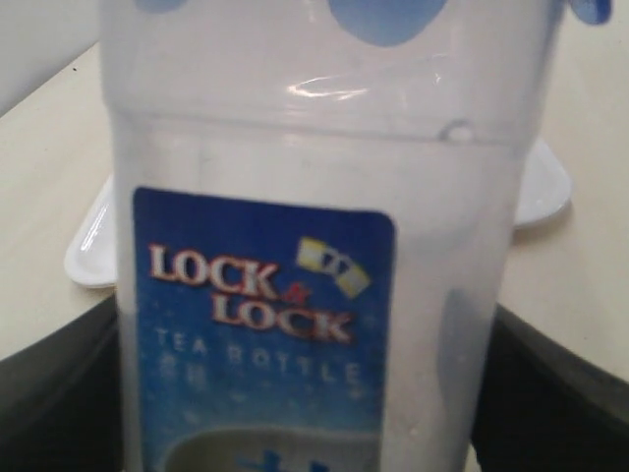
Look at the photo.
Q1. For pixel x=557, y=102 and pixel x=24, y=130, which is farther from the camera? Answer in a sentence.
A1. I'd go with pixel x=24, y=130.

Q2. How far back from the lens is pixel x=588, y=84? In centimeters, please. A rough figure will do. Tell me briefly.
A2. Maybe 32 cm.

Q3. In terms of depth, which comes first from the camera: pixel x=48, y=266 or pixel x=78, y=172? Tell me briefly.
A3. Looks like pixel x=48, y=266.

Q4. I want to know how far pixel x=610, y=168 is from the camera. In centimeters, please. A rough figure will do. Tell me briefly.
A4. Estimated at 25 cm.

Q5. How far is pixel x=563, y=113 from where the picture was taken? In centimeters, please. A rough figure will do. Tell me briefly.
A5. About 30 cm.

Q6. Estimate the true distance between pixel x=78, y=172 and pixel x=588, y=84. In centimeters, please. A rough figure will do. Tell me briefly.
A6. Best guess: 37 cm.

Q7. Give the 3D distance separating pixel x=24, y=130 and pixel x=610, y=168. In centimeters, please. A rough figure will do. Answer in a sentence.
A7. I get 48 cm.

